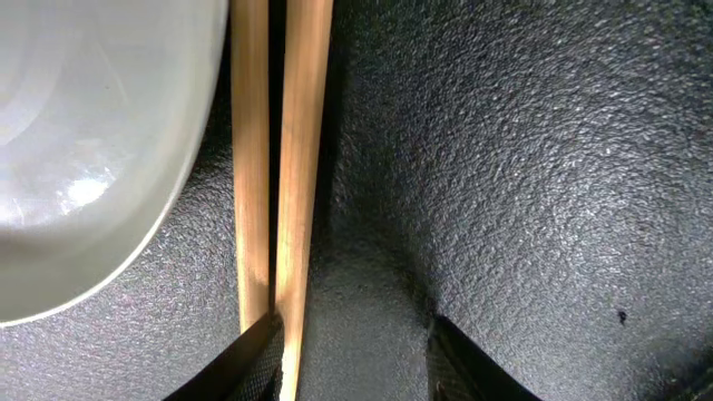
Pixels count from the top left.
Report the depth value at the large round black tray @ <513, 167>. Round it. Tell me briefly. It's roughly 3 in from the lens.
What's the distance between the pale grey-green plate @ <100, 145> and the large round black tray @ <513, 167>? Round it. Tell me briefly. 4 in or so.
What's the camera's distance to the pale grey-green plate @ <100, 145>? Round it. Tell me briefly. Roughly 3 in from the viewpoint.
